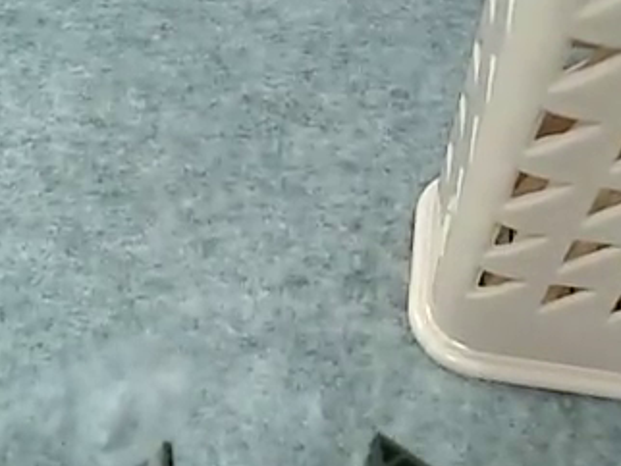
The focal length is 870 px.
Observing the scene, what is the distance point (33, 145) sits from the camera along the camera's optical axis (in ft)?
0.864

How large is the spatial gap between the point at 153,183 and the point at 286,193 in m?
0.039

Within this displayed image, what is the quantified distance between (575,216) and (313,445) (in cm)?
7.9

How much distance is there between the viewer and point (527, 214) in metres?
0.182

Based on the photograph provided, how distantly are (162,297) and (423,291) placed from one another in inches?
2.72

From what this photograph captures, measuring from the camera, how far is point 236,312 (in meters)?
0.228

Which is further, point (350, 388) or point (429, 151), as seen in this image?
point (429, 151)

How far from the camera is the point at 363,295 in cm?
23.5

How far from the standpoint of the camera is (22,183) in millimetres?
253

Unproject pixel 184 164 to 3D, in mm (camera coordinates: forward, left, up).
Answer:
(263, 38, 20)

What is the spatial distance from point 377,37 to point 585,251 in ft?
0.475

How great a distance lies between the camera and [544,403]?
218 millimetres

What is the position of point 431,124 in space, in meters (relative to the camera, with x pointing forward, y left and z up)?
(0.282, -0.038, 0.034)

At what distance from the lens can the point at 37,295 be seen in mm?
227

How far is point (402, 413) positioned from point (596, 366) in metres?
0.050

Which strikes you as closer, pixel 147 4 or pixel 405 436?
pixel 405 436

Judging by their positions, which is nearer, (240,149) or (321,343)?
(321,343)

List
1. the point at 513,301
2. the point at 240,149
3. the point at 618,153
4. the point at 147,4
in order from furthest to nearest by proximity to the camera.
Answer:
the point at 147,4, the point at 240,149, the point at 513,301, the point at 618,153

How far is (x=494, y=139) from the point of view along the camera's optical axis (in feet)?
0.579

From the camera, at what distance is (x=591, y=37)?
151mm

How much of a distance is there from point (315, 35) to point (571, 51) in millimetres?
164

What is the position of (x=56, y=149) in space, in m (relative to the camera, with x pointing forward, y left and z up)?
(0.263, 0.077, 0.025)

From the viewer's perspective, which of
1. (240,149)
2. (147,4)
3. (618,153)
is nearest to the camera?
(618,153)
